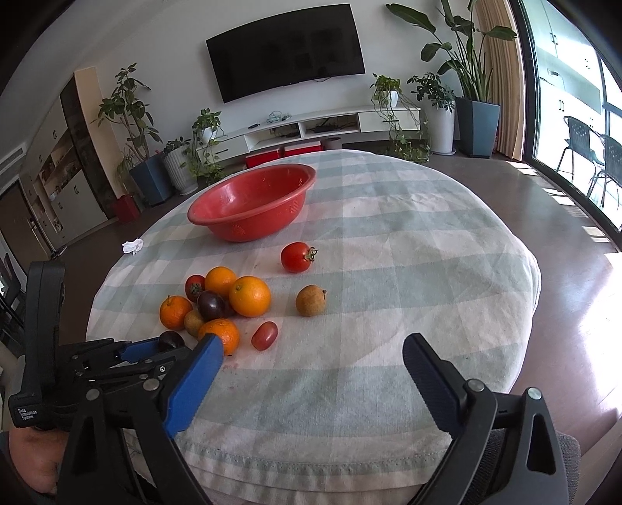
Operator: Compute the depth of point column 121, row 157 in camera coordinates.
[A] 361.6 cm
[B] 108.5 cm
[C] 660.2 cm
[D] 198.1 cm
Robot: [D]
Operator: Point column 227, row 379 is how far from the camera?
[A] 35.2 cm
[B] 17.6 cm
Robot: [B]
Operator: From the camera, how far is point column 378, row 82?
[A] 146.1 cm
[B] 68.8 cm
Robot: [A]
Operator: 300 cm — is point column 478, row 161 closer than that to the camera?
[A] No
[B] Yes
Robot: [B]
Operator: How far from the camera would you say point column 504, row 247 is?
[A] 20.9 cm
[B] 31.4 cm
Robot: [A]
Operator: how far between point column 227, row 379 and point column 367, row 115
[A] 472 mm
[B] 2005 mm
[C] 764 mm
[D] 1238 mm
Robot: [B]
